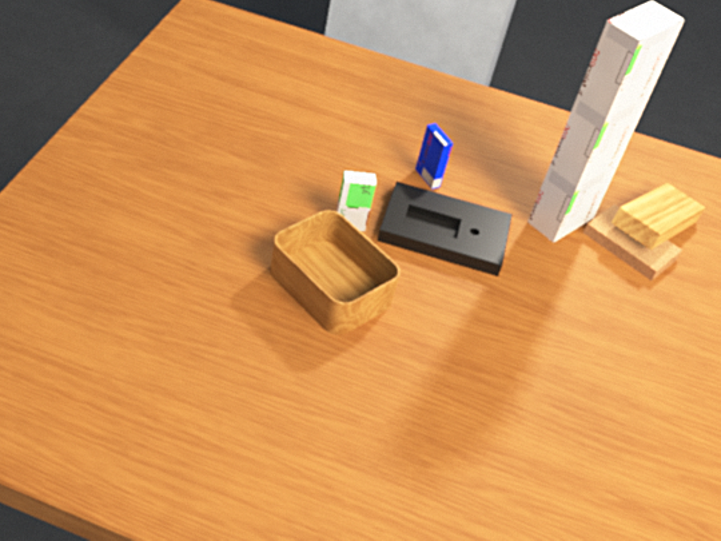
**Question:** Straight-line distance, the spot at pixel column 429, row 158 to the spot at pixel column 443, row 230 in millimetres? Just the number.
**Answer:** 82

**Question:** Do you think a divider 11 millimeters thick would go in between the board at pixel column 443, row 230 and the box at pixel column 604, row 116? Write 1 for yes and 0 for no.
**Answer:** 1

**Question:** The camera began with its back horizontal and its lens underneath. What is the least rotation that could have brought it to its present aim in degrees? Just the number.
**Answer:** 45

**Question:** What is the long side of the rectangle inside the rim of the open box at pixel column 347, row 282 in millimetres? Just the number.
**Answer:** 93

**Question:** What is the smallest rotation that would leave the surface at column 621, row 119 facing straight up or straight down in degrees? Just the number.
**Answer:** 90

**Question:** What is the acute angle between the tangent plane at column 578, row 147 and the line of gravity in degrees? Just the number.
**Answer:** 0

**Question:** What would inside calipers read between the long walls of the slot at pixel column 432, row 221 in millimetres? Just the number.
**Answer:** 28

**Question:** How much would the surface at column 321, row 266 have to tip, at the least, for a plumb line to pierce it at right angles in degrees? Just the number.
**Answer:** 0

